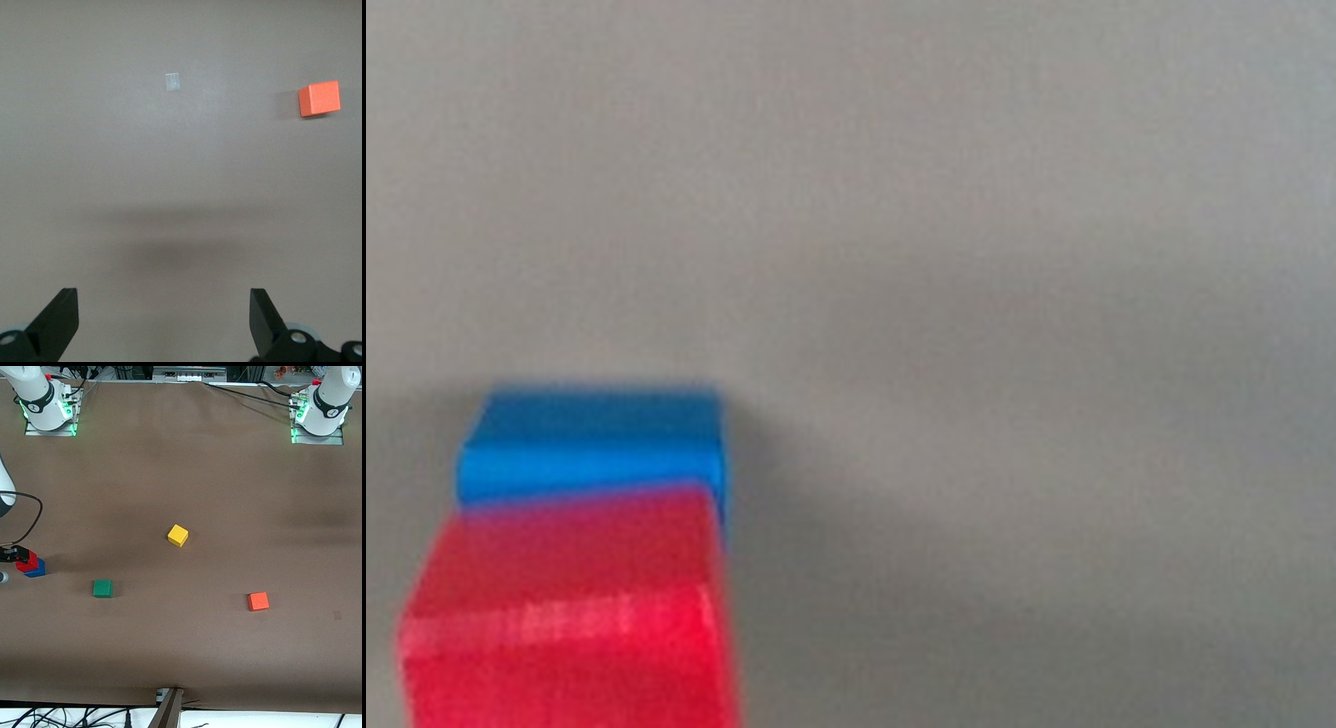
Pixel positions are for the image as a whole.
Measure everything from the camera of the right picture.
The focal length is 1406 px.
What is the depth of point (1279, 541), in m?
0.311
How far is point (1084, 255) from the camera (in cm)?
29.9
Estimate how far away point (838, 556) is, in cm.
31.0
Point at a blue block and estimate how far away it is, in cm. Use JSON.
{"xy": [588, 451], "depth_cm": 26.2}
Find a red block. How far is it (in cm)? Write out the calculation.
Position in the image: (573, 700)
Endpoints: (416, 712), (733, 679)
Apparent size = sqrt((733 - 416)^2 + (712 - 679)^2) = 319 px
Real size: about 4.6 cm
Depth = focal length * real size / apparent size = 1406 * 4.6 / 319 = 20.3 cm
